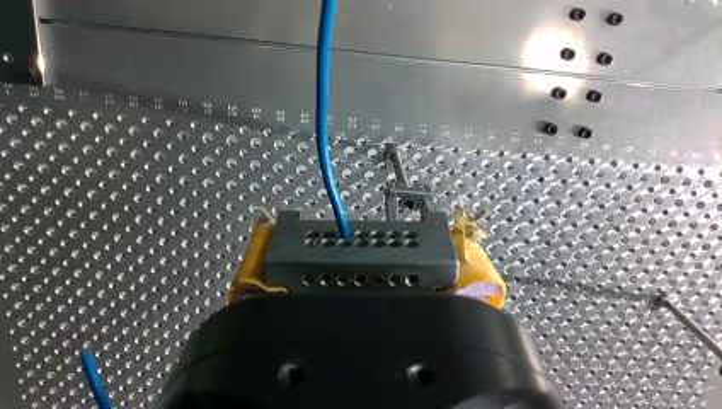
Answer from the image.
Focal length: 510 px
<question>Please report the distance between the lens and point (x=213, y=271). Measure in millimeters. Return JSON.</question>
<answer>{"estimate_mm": 477}</answer>
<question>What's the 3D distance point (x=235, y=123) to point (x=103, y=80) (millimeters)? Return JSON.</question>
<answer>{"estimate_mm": 109}</answer>
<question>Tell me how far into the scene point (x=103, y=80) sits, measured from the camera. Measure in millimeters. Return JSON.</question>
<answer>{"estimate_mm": 412}</answer>
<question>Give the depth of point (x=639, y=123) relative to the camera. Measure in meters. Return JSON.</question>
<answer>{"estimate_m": 0.432}</answer>
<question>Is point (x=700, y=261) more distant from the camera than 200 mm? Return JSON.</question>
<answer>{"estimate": true}</answer>
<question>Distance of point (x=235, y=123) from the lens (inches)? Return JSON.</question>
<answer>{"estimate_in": 16.8}</answer>
